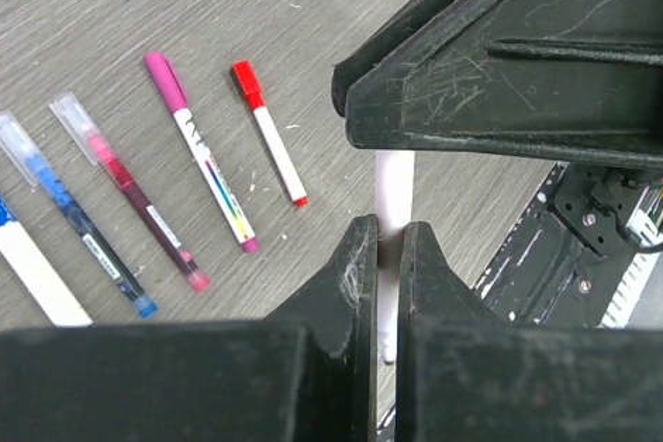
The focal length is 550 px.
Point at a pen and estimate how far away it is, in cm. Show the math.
Location: (66, 106)
Edge pixels: (58, 96), (200, 290)
Size in pixels = sqrt((200 - 58)**2 + (290 - 96)**2) = 240 px
Actual size ~ 14.2 cm
Depth = focal length * actual size / size in pixels = 550 * 14.2 / 240 = 32.5 cm
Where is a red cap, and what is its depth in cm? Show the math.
Location: (244, 73)
Edge pixels: (239, 63), (259, 106)
Size in pixels = sqrt((259 - 239)**2 + (106 - 63)**2) = 47 px
Actual size ~ 3.1 cm
Depth = focal length * actual size / size in pixels = 550 * 3.1 / 47 = 36.3 cm
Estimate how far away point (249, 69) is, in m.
0.367
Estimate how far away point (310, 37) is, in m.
0.407
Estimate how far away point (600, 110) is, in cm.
13.0
